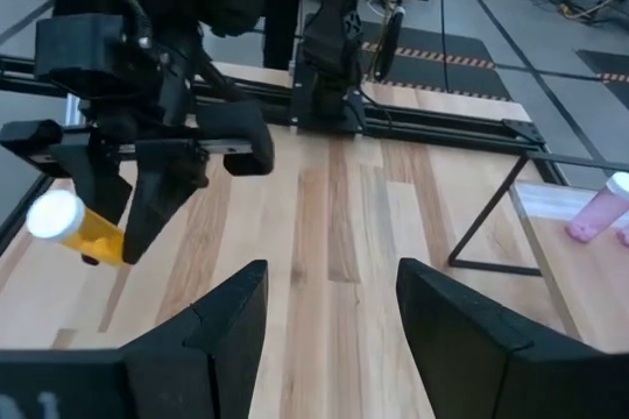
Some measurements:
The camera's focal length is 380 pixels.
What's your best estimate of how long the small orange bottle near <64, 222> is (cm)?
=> 5.3 cm
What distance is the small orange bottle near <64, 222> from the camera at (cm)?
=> 18.4 cm
